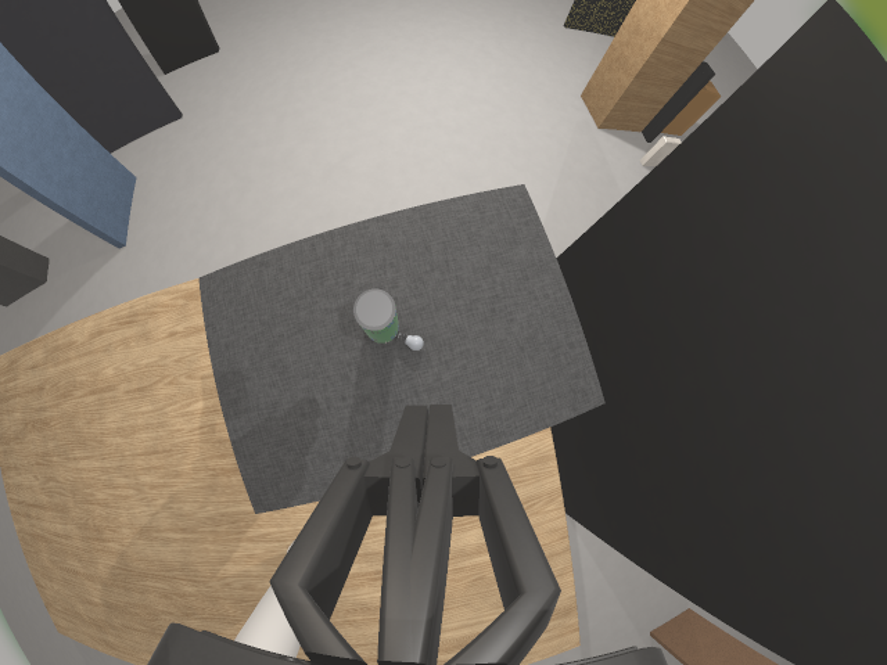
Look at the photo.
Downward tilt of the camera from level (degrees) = 80
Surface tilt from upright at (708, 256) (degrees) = 0
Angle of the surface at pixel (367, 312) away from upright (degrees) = 90
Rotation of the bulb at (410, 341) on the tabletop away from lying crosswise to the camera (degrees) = 23
